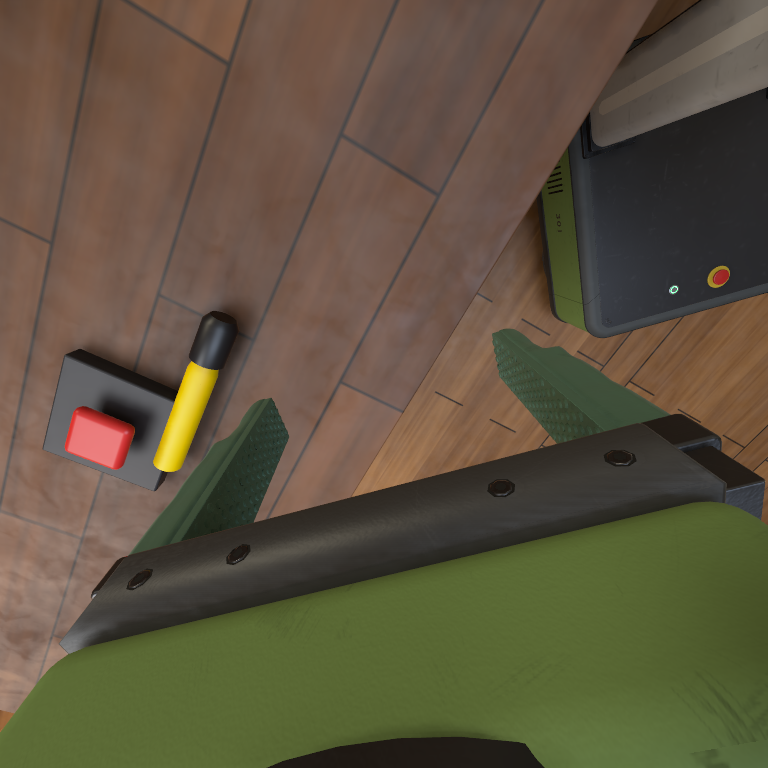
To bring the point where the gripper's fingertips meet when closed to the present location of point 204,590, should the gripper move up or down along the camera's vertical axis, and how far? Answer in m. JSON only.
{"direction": "down", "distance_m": 0.034}

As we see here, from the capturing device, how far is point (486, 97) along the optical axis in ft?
0.828

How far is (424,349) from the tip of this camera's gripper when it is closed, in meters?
0.141

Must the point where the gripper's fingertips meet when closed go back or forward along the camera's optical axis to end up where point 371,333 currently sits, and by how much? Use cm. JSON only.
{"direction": "forward", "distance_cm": 12.7}

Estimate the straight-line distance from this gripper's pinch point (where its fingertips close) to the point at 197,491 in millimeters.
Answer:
96

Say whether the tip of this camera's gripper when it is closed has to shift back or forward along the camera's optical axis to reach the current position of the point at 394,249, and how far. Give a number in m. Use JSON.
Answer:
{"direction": "forward", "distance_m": 0.102}

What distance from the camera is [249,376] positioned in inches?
12.78

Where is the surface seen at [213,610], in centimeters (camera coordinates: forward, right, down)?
(6.1, -2.8, 3.7)

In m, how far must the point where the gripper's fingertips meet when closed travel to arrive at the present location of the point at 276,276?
0.162

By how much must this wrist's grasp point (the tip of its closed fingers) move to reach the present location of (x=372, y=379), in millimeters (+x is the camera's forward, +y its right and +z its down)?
(142, -11, -6)

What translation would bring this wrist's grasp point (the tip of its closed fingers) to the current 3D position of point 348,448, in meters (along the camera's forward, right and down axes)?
(0.168, -0.034, 0.060)

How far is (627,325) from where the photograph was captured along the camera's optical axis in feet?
2.890

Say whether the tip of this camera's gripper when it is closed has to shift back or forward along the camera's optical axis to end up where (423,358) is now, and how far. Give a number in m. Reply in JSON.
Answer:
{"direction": "forward", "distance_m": 0.136}

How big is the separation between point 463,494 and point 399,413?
0.898 ft

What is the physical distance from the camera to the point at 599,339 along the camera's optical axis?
117.4 cm

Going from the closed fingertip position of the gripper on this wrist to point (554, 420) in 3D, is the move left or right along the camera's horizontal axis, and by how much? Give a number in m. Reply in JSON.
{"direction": "right", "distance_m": 0.055}

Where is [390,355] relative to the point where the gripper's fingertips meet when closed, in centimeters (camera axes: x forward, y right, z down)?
(13.4, 0.5, -2.6)

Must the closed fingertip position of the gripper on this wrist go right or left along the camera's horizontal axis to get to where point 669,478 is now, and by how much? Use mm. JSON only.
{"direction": "right", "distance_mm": 43}

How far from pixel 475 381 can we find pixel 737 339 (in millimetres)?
834

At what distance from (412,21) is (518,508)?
30.6 cm
